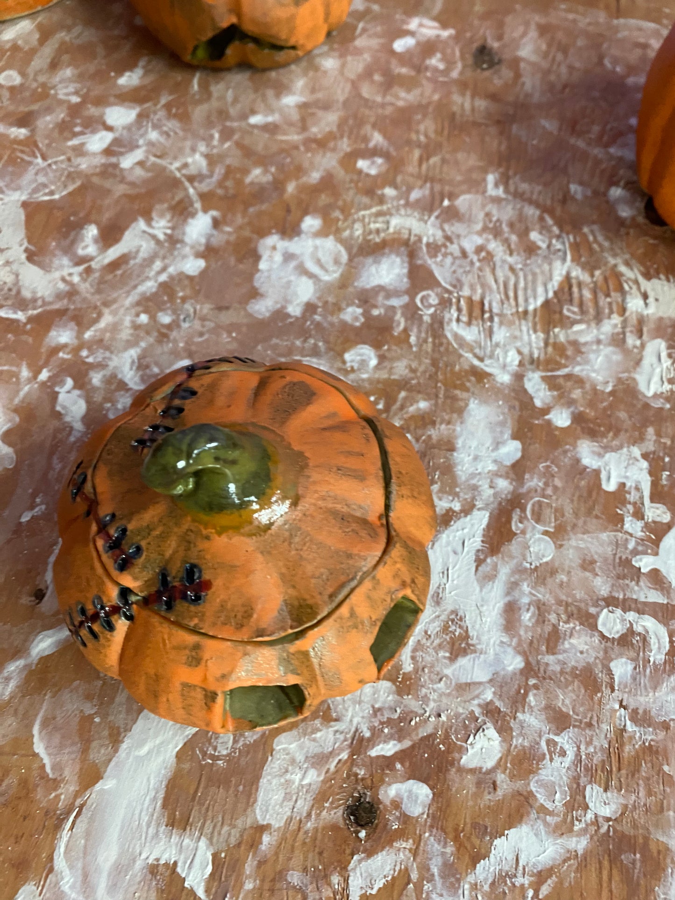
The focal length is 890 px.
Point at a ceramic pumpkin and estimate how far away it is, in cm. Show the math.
Location: (243, 543)
Opposite edges: (75, 638), (413, 449)
Apparent span = √((413 − 75)² + (638 − 449)²) = 387 px
Physical span ≈ 11.8 cm
Depth = focal length × physical span / apparent span = 890 × 11.8 / 387 = 27.1 cm
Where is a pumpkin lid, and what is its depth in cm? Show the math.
Location: (243, 499)
Opposite edges: (97, 505), (383, 494)
Apparent span = √((383 − 97)² + (505 − 494)²) = 286 px
Physical span ≈ 8.5 cm
Depth = focal length × physical span / apparent span = 890 × 8.5 / 286 = 26.5 cm
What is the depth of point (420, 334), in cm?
39.0
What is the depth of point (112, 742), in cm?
31.6
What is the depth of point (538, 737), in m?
0.320
